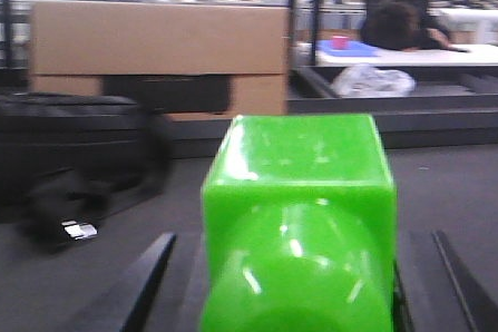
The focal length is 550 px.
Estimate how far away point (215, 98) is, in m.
1.015
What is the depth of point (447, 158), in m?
1.096
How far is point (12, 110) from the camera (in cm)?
78.9
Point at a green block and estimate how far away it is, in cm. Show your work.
Pixel: (298, 237)
Endpoints: (207, 259), (394, 259)
Size in pixels = 394 - 207 = 187 px
Actual size ≈ 3.1 cm
Distance from the camera = focal length × actual size / size in pixels = 550 × 3.1 / 187 = 9.1 cm
